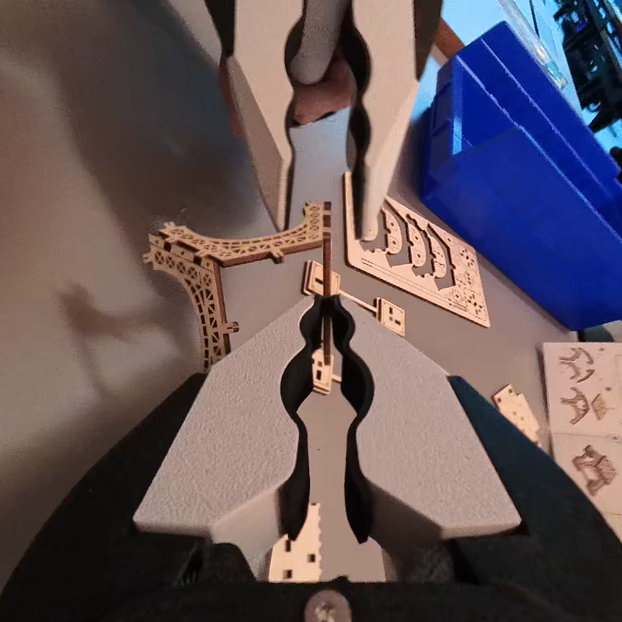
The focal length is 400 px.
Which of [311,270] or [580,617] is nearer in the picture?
[580,617]

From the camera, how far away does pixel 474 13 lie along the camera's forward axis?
2.374ft

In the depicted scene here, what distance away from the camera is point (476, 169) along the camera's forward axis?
1.107ft

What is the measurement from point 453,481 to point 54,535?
2.54 inches

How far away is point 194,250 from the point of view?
13.3 centimetres

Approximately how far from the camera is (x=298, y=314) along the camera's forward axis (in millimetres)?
118

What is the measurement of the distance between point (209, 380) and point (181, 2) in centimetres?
30.9

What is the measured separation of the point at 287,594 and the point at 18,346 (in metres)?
0.150

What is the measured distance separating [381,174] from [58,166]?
14.6 cm

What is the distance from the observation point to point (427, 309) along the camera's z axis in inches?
12.51

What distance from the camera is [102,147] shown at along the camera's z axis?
211 millimetres

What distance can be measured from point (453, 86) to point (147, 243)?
1.187 feet

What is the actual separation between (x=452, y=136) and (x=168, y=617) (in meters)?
0.388

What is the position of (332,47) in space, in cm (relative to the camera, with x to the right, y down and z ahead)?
(1.2, -12.7, 20.4)

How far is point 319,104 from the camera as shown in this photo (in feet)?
0.739

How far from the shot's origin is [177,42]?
0.900 feet

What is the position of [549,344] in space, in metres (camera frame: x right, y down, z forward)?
(0.240, 0.035, 0.393)

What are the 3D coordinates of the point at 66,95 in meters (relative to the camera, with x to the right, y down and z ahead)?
(-0.119, -0.105, 0.211)

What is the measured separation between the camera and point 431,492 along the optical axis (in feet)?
0.216
